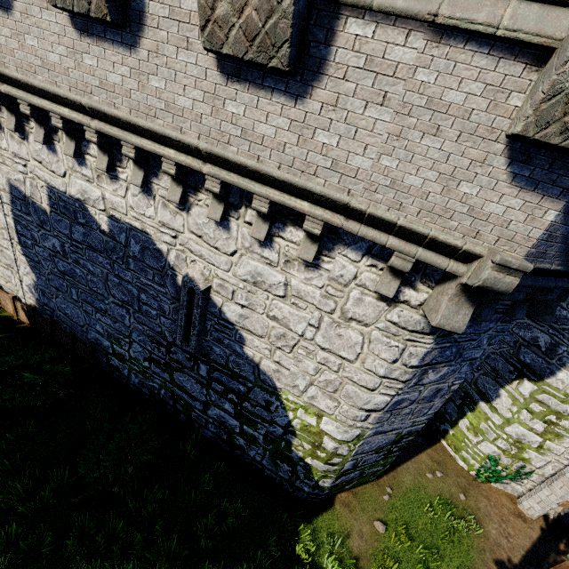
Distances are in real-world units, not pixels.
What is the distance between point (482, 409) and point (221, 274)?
10355mm

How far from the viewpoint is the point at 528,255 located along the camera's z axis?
3.70 meters

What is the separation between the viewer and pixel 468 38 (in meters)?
3.06

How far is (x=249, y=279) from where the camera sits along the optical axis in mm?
6074

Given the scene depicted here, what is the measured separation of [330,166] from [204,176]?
2.69 meters

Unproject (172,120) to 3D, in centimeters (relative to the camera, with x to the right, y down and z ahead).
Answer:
(-188, -277, 480)

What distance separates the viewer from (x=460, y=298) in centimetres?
424

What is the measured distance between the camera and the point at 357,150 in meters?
3.88

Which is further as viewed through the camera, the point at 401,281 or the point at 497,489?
the point at 497,489

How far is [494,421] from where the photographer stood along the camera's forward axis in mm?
9750

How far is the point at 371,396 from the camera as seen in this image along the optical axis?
19.8 feet

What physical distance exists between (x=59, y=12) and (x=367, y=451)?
11155mm

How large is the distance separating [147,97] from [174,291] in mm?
4085

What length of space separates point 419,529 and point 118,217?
12213 mm

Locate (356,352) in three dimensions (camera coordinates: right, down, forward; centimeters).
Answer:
(145, 137, 571)

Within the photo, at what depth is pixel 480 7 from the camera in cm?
290

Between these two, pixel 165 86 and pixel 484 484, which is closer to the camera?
pixel 165 86

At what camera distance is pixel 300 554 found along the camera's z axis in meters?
7.33

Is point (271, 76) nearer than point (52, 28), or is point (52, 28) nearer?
point (271, 76)

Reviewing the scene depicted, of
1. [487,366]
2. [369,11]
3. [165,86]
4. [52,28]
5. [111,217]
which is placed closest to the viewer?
[369,11]

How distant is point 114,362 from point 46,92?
304 inches

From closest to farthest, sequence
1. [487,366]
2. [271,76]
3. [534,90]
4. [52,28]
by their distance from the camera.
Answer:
[534,90] → [271,76] → [52,28] → [487,366]

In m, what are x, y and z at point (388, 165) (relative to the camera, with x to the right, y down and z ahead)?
(1.40, -1.59, 3.81)
